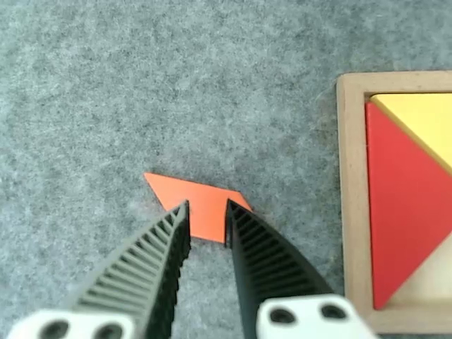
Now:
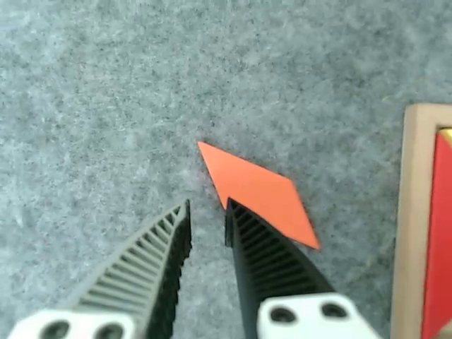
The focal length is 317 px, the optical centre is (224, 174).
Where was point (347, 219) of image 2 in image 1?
[304, 219]
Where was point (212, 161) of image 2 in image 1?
[161, 189]
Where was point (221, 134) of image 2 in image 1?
[167, 161]
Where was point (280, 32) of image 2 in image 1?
[205, 54]
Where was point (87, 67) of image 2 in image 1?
[32, 124]
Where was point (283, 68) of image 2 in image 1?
[214, 87]
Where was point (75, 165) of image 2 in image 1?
[37, 217]
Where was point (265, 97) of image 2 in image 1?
[202, 117]
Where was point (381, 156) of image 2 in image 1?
[325, 151]
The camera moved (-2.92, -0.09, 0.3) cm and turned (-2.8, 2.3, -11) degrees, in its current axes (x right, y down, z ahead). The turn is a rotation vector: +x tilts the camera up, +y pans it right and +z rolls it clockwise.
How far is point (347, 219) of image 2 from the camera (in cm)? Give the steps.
In image 1: (304, 219)
Lens distortion: small
Without the rotation = (304, 219) rotated by (2.8, -2.3, 11) degrees = (282, 216)
Shift in x = 282 − 347 = -65 px
Pixels from centre = 282 − 224 = 58 px
Depth = (focal length × move right − pixels from centre × move ahead) ÷ shift = (317 × (-2.92) − 58 × 0.3) ÷ (-65) = (-925.64 − 17.4) ÷ (-65) = -943.04 ÷ (-65) = 14.5 cm
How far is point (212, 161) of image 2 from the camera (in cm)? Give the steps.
In image 1: (161, 189)
Lens distortion: small
Without the rotation = (161, 189) rotated by (2.8, -2.3, 11) degrees = (148, 160)
Shift in x = 148 − 212 = -64 px
Pixels from centre = 148 − 224 = -76 px
Depth = (focal length × move right − pixels from centre × move ahead) ÷ shift = (317 × (-2.92) − (-76) × 0.3) ÷ (-64) = (-925.64 − (-22.8)) ÷ (-64) = -902.84 ÷ (-64) = 14.1 cm
